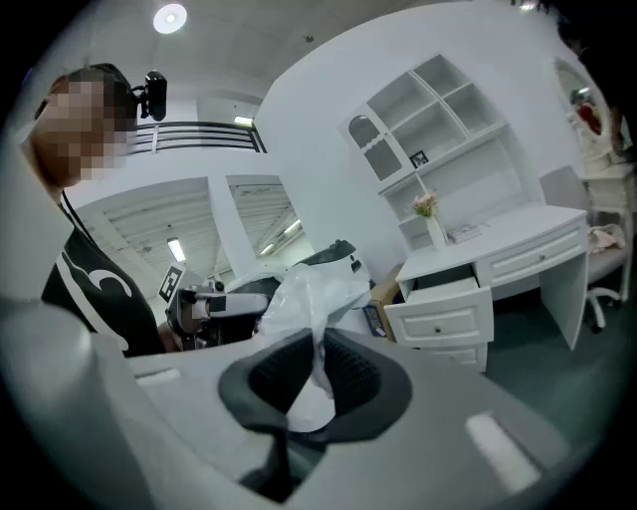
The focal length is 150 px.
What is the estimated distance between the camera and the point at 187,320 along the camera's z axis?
14.8 centimetres

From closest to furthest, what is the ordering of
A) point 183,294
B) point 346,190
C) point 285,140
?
point 183,294 < point 346,190 < point 285,140

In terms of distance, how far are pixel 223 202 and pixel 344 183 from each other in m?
1.332

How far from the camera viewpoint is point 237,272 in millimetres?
1392

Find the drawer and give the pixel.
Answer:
(443, 295)

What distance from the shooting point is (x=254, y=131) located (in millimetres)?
2282

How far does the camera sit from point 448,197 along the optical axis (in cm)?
90.1

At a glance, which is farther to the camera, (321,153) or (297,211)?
(297,211)

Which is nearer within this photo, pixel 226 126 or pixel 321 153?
pixel 321 153

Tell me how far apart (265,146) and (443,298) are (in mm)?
2901

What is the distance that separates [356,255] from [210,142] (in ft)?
9.069

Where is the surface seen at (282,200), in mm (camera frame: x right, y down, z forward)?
(-865, -1233, 3351)

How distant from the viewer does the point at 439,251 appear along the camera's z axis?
2.560 feet

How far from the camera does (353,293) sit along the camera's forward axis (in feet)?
0.390

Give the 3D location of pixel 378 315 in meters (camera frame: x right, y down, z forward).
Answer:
(0.352, 0.366, 0.820)

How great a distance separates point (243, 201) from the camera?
2.653 m

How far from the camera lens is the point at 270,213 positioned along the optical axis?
3.669 meters

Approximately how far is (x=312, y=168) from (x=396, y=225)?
4.048ft

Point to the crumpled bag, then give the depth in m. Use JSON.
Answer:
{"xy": [311, 299], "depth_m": 0.118}
